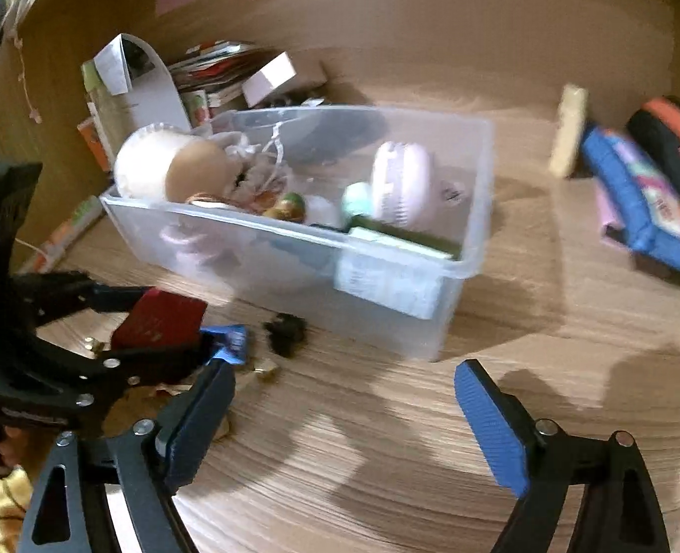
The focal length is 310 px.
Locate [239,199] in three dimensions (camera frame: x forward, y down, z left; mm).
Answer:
(205, -54, 71)

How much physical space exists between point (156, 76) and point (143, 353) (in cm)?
30.7

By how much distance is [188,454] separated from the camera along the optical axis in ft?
0.22

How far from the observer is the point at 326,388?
0.478ft

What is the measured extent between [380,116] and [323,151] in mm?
69

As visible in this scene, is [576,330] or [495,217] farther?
[495,217]

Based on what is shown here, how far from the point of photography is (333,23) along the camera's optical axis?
0.874 feet

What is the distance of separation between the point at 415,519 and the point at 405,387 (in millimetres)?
65

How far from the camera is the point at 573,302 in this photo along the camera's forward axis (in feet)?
0.51

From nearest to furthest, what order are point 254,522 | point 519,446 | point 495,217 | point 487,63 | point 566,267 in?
point 519,446 → point 254,522 → point 566,267 → point 495,217 → point 487,63

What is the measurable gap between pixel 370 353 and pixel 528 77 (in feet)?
1.06

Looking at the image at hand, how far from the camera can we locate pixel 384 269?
0.11 meters

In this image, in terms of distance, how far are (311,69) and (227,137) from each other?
158 mm

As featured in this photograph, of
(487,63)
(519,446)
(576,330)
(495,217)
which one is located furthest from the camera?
(487,63)

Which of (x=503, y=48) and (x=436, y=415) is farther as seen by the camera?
(x=503, y=48)

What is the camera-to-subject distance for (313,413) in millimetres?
137

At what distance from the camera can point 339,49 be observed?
0.951 feet

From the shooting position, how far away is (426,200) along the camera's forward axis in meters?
0.14

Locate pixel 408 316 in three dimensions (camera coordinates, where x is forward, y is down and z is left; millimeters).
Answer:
(126, 17, -29)

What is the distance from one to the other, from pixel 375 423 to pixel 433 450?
30 millimetres

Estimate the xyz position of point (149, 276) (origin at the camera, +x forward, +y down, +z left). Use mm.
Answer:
(226, -1, 162)

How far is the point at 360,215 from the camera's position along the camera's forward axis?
0.14 metres

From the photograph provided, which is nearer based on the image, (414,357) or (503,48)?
(414,357)
